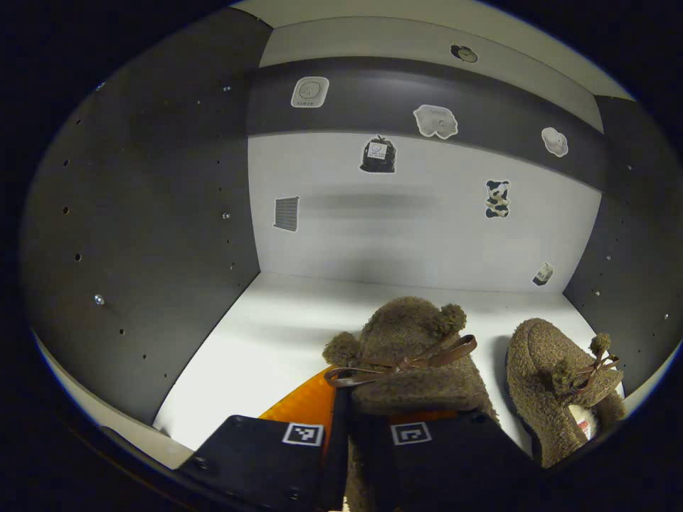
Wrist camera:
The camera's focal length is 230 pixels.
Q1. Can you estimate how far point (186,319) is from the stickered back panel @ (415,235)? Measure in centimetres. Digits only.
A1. 27.1

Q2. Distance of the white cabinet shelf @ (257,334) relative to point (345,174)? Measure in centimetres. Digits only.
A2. 22.4

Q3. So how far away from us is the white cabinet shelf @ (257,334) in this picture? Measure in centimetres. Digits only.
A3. 23.3

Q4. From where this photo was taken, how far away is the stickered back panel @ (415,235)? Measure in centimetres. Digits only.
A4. 26.8

